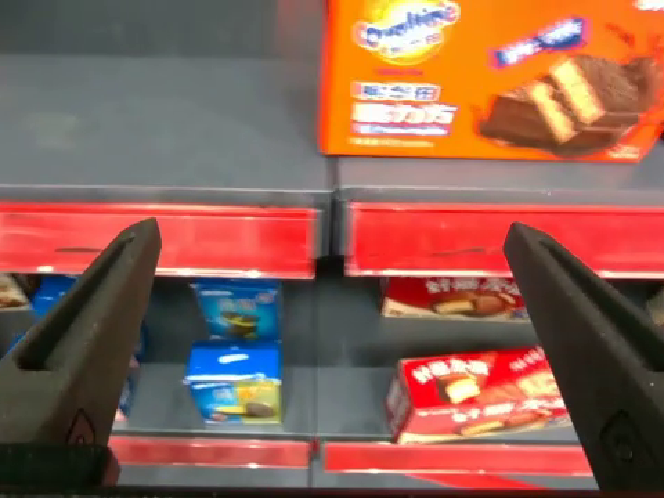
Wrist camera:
dist the orange box near (500, 76) to the spot at pixel (197, 201)	16 centimetres.
Distance (the spot at pixel (432, 309), the spot at pixel (121, 177))	50 centimetres.
distance camera to the spot at pixel (28, 69)	30 centimetres.
measured depth of the spot at pixel (210, 360)	47 centimetres.
range the spot at pixel (459, 240) to the spot at pixel (516, 80)	8 centimetres.
